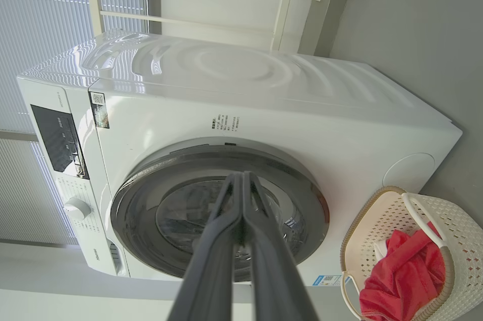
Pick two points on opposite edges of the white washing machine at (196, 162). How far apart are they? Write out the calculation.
Real size ≈ 75.0 cm
Endpoints: (40, 144), (420, 188)
Apparent size = sqrt((420 - 40)^2 + (188 - 144)^2) = 383 px
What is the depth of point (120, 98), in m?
0.40
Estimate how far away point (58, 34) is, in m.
1.12
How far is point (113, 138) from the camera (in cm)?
44.4
